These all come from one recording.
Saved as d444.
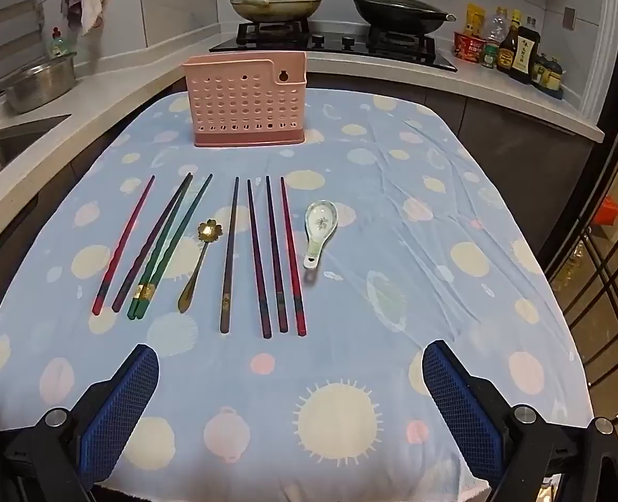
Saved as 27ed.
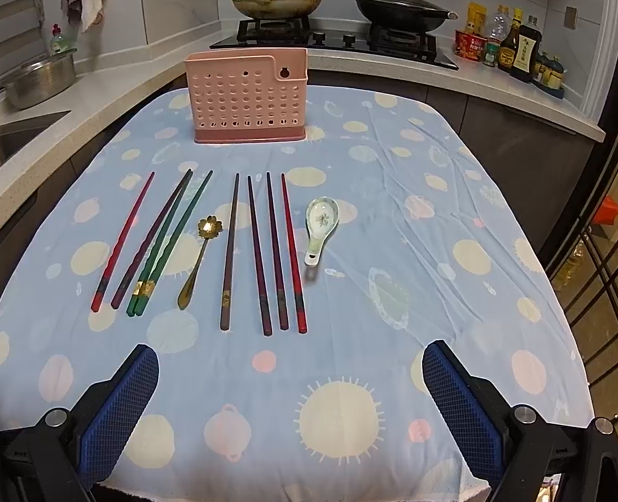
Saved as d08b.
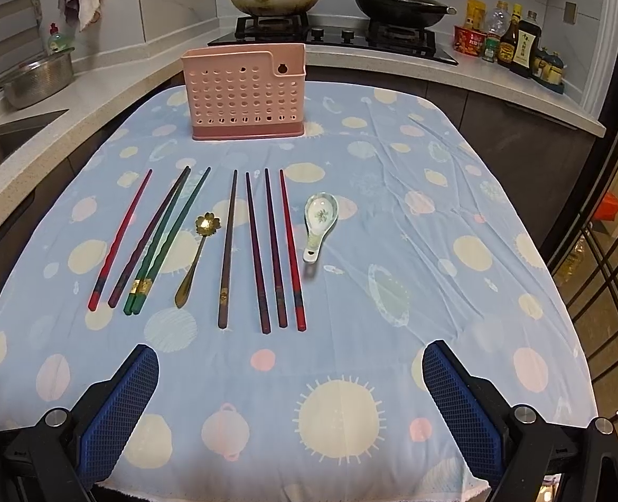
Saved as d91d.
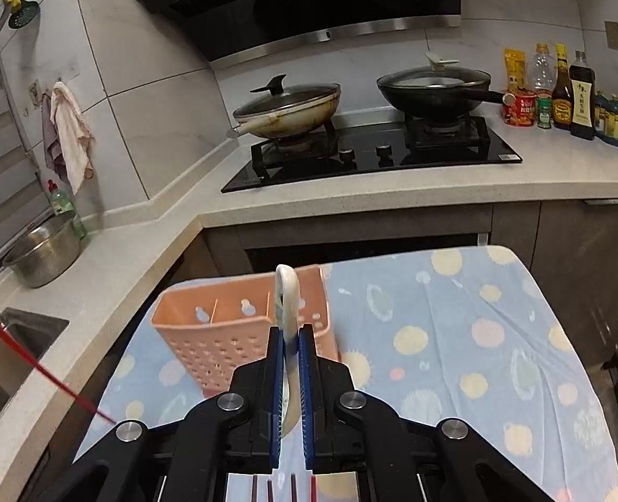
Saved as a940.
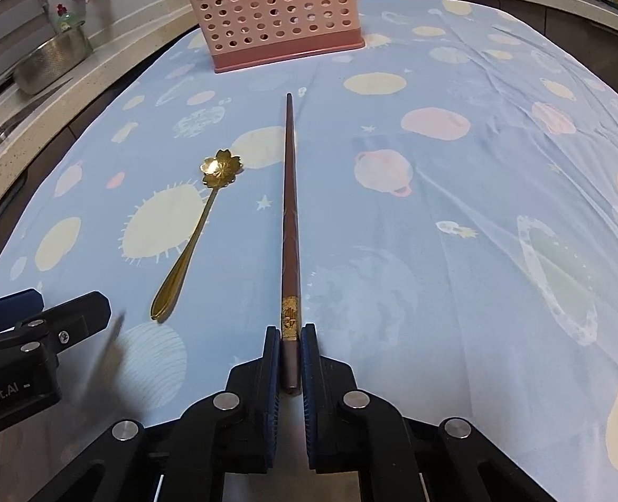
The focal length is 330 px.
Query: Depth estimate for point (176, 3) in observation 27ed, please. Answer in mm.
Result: 816 millimetres
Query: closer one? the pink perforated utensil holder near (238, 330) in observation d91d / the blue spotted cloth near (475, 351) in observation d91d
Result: the pink perforated utensil holder
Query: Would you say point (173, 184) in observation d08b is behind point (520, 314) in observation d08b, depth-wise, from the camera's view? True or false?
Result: true
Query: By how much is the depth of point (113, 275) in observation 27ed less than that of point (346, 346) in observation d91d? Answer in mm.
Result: 116 millimetres
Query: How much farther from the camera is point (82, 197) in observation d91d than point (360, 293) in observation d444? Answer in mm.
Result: 510 millimetres
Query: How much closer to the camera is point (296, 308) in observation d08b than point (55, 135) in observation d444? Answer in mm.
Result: 165 millimetres
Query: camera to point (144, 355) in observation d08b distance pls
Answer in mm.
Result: 96 millimetres
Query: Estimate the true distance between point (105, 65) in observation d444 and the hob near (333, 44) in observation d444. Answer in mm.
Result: 737 millimetres
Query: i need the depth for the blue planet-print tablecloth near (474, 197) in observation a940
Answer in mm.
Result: 158 millimetres
